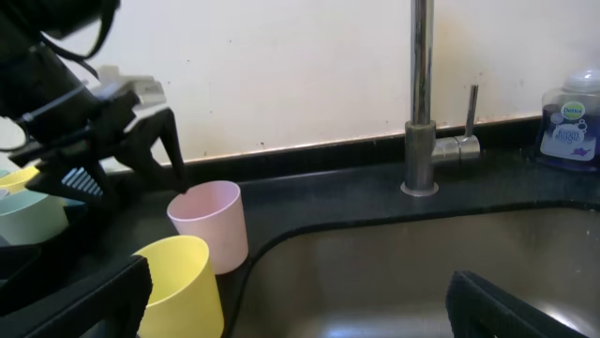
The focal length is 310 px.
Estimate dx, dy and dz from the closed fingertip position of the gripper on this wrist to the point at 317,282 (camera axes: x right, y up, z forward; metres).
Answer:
(0.024, -0.109, 0.304)

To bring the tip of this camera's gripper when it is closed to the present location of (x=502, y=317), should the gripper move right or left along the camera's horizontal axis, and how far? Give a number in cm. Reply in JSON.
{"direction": "right", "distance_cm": 4.9}

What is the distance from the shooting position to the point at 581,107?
366 millimetres

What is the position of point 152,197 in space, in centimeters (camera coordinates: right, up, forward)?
(-24.8, -4.3, 51.9)

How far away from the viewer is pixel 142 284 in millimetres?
95

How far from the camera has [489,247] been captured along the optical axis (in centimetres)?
37.6

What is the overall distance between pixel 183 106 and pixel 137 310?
1.420 ft

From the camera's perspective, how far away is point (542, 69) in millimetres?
428

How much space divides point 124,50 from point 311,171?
0.330 metres

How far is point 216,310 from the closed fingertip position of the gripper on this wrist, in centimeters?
18.5

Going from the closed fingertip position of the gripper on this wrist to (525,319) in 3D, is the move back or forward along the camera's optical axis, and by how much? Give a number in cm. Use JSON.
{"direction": "back", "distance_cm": 2.9}

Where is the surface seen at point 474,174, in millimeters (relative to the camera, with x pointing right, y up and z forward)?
(244, -3, 424)

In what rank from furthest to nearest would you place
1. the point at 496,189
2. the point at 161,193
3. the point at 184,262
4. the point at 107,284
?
the point at 161,193 → the point at 496,189 → the point at 184,262 → the point at 107,284

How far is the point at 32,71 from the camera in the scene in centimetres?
21.8

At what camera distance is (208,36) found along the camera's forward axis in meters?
0.429

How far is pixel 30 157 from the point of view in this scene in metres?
0.236

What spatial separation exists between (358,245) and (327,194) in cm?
8.6

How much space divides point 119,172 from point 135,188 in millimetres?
37

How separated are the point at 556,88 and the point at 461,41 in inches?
5.65

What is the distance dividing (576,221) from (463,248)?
0.400 ft

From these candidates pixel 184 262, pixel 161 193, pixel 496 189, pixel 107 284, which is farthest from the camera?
pixel 161 193

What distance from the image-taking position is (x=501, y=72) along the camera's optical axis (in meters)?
0.432

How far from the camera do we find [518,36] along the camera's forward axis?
0.411m

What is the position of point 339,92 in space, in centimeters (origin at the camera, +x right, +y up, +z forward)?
(6.1, 11.8, 45.5)

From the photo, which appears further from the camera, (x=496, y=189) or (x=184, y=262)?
(x=496, y=189)

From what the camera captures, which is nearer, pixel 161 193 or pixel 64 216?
pixel 64 216

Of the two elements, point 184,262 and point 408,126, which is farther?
point 408,126
